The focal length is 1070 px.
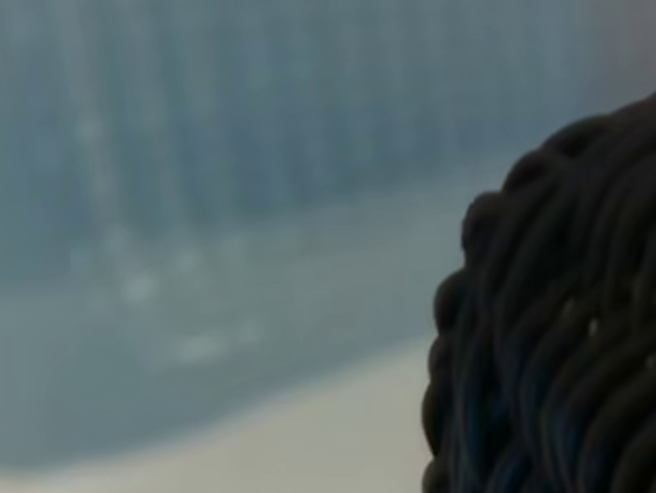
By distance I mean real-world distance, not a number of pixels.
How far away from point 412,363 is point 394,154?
0.061 m

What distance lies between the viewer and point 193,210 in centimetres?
24.9

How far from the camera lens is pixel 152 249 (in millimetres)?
246

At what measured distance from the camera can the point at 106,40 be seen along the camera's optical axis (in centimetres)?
22.6

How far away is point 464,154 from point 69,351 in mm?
114

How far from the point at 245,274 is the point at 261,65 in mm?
51

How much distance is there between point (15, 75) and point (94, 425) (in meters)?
0.086

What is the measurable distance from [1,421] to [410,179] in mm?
118

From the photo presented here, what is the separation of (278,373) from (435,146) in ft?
0.232

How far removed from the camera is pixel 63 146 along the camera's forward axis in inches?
8.97

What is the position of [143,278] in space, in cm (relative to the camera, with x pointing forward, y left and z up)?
(24.7, 4.3, -0.7)

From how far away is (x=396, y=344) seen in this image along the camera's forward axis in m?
0.292

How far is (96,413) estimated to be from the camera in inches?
9.91

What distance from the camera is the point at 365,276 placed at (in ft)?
0.918

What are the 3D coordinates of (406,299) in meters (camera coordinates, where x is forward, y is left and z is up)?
(0.289, -0.021, -0.014)

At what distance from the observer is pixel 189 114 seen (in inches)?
9.50

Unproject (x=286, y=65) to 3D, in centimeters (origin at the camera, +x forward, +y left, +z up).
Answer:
(25.0, 1.0, 4.2)

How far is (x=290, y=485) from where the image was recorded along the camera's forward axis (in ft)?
0.948
